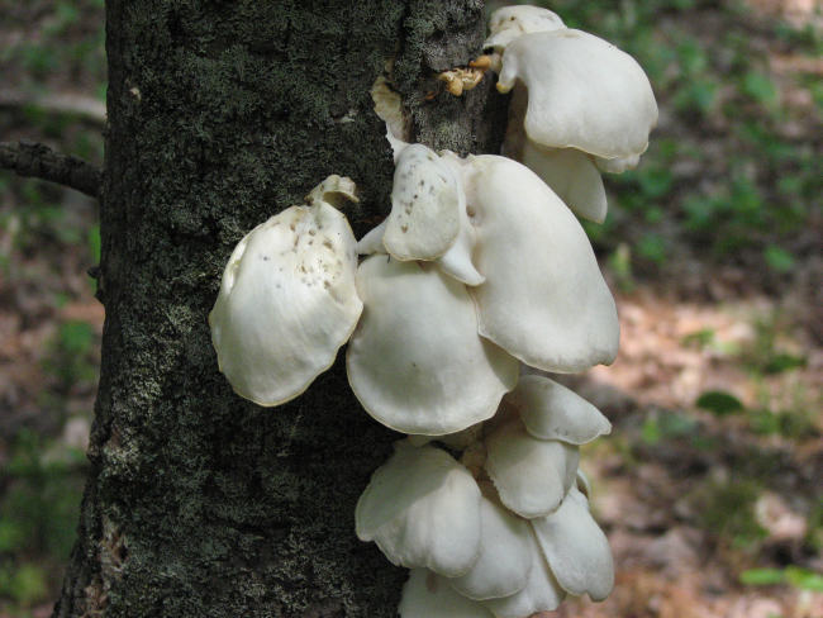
Estimate the real-world distance between pixel (493, 331) and the small mushroom at (288, 298). Tell me briefly. -> Around 91 millimetres.
How much distance separates the camera from the small mushroom at (288, 298)? Tell me briefly. -> 528 millimetres.
Does the green leaf at (719, 403) or the spotted mushroom cap at (536, 271) sit farther from the camera? Answer in a sentence. -> The green leaf is more distant.
What's the range from the camera to pixel (450, 120)? Tell me briefly. -> Close to 581 millimetres.
What's the camera's distance to pixel (493, 331)? Tell me briefly. -> Roughly 534 millimetres from the viewpoint.
